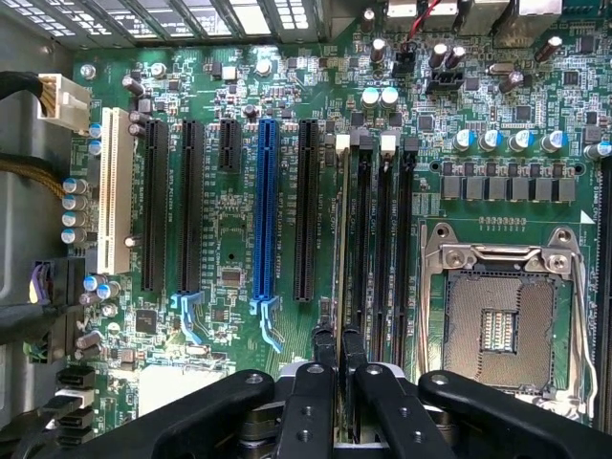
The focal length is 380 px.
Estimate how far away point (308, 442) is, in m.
0.073
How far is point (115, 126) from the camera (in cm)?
19.1
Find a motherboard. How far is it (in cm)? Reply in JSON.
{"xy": [387, 185], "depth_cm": 18.6}
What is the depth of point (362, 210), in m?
0.187
